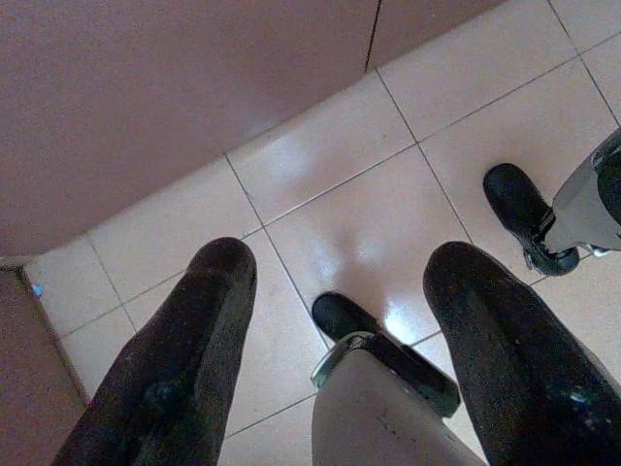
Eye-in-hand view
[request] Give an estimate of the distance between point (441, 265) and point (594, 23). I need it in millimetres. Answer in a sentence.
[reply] It comes to 760 mm.
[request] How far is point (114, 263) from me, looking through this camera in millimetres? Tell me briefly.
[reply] Approximately 678 mm.
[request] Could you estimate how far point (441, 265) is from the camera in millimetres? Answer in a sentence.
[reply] That's 97 mm.
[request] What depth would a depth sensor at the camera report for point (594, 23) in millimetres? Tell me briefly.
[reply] Close to 631 mm.
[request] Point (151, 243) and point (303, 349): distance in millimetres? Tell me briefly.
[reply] Estimated: 316 mm.
